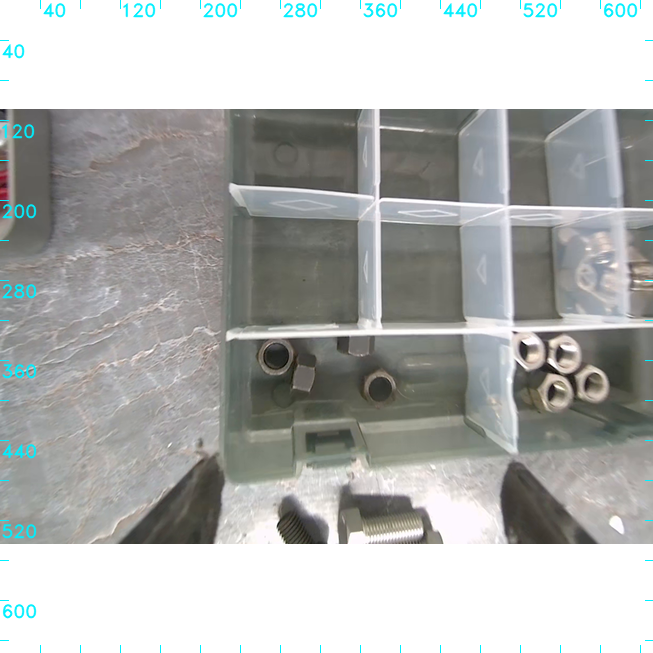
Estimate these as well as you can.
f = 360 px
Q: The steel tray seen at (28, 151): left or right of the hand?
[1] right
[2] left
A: [2] left
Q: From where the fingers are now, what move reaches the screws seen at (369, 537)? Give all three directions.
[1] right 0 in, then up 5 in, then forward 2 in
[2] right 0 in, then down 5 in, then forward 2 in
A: [2] right 0 in, then down 5 in, then forward 2 in
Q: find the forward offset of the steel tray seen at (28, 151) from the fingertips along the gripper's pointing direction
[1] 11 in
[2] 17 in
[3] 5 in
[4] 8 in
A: [3] 5 in
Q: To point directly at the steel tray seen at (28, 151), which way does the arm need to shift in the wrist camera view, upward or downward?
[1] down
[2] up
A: [2] up
